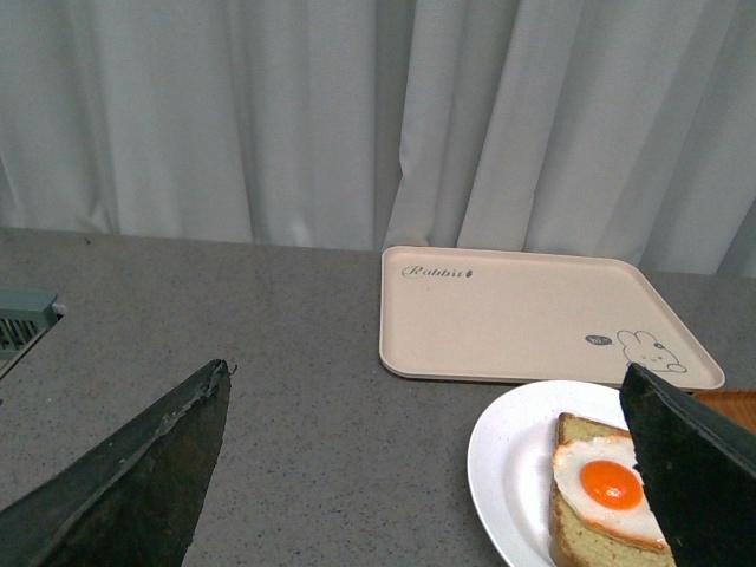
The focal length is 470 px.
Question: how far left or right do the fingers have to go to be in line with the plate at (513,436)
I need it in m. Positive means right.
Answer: +0.110

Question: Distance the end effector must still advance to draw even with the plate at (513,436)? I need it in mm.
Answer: 214

